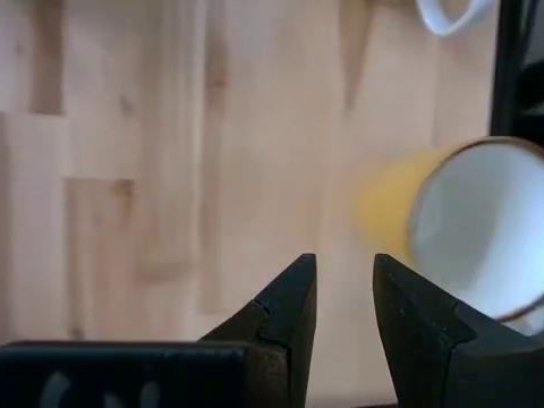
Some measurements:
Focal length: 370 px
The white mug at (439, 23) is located 22.5 cm from the end effector's fingertips.
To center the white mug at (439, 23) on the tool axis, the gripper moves 7.6 cm right and 9.0 cm up.
